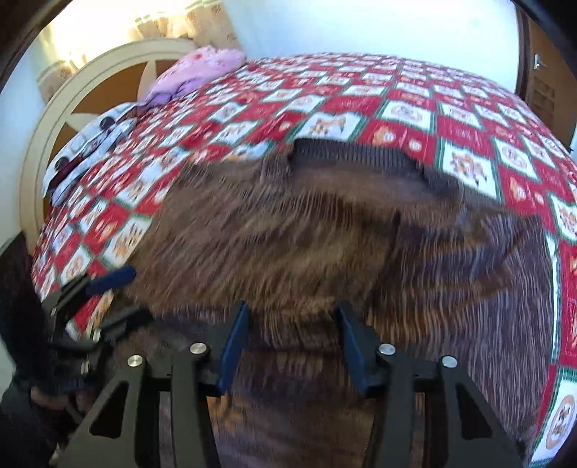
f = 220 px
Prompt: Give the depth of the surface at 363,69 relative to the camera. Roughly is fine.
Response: About 48 centimetres from the camera.

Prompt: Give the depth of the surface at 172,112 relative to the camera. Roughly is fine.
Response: About 59 centimetres from the camera.

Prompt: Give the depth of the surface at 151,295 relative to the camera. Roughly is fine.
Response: About 17 centimetres from the camera.

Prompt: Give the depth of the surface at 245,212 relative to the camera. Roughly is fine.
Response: About 19 centimetres from the camera.

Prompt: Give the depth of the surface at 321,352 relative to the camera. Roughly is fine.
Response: About 11 centimetres from the camera.

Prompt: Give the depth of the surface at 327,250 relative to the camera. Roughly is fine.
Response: About 14 centimetres from the camera.

